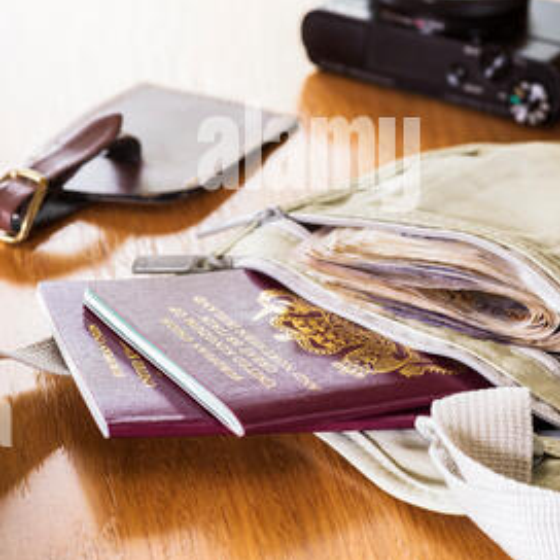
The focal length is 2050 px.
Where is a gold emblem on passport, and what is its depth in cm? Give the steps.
Pixel: (342, 338)
Endpoints: (260, 303), (451, 373)
Size in the image = √((451 − 260)² + (373 − 303)²) = 203 px
Physical size ≈ 4.9 cm
Distance from the camera = focal length × physical size ÷ size in the image = 2050 × 4.9 ÷ 203 = 49.5 cm
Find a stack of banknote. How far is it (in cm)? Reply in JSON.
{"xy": [437, 285], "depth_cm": 50.5}
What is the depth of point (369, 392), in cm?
47.4
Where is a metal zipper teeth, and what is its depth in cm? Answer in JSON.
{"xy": [400, 332], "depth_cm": 49.6}
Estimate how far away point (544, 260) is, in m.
0.49
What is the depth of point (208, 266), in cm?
53.5
